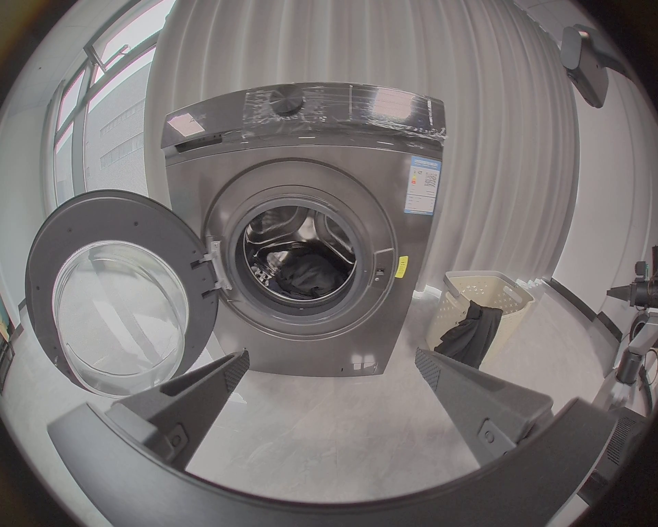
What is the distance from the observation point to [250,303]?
439mm

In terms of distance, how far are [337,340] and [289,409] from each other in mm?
309

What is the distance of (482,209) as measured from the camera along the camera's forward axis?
2.748 feet

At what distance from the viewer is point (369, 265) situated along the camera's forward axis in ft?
1.27

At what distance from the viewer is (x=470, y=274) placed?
0.64m

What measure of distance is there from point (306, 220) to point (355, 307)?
0.35 metres

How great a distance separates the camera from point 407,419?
43.8 centimetres

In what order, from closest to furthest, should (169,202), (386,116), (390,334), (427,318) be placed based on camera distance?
(386,116) < (169,202) < (390,334) < (427,318)

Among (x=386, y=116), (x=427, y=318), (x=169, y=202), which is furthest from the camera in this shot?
(x=427, y=318)

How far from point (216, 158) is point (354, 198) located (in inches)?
11.06

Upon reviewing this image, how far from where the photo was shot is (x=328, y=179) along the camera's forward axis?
0.31 metres

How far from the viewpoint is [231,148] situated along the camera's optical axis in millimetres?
270

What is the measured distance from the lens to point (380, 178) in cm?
29.9

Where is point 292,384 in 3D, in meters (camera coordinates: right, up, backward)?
(-0.132, -0.447, -0.568)

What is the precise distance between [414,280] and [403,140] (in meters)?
0.30

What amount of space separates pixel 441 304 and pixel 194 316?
2.648 feet

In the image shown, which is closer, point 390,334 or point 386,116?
point 386,116

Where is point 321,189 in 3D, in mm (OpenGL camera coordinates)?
(-13, 139, -321)

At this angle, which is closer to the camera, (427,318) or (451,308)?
(451,308)

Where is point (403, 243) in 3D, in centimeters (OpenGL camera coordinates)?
(15.9, 4.2, -35.6)

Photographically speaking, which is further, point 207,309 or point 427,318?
point 427,318

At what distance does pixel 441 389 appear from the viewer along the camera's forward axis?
0.07 meters

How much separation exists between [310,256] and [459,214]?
901 millimetres
